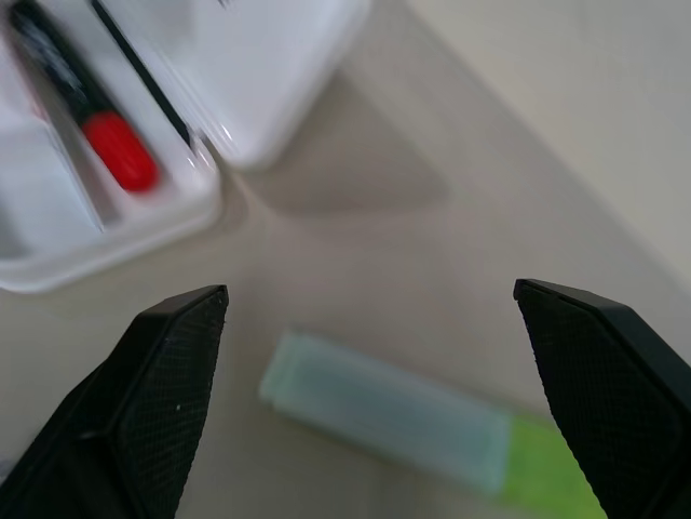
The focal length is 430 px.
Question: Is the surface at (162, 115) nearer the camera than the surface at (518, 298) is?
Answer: No

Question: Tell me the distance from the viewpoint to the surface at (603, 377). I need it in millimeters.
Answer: Estimated at 69 mm.

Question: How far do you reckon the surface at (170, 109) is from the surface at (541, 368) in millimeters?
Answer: My estimate is 162 mm.

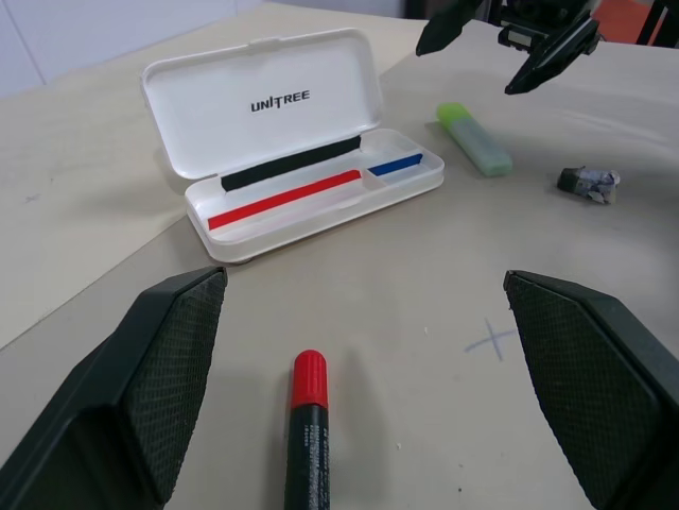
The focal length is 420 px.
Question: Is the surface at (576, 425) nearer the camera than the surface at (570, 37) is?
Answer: Yes

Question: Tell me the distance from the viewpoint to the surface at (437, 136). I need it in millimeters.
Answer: Estimated at 371 mm.

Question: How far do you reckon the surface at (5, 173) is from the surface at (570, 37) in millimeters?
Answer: My estimate is 430 mm.

